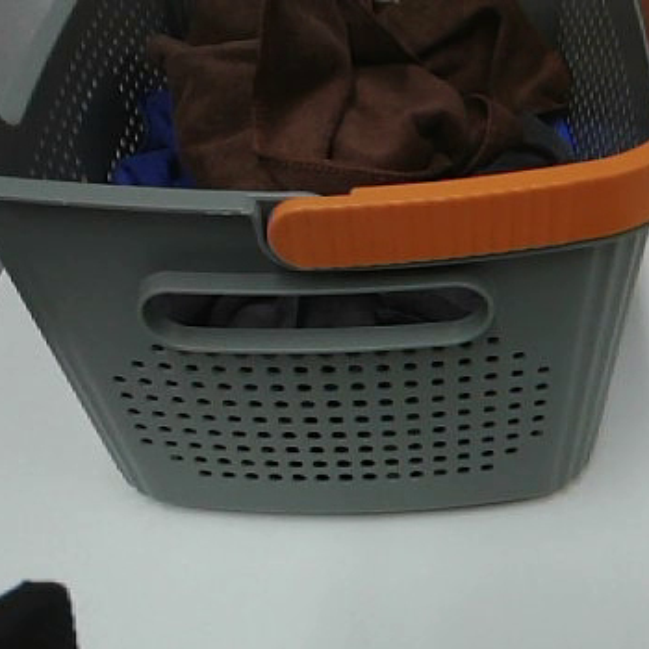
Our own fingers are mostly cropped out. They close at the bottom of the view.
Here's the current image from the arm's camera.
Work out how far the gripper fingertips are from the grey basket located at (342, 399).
24.1 cm
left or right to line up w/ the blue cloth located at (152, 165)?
Left
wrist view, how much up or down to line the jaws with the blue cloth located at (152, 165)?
2.1 cm up
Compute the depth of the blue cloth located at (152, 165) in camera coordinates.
45.8 cm
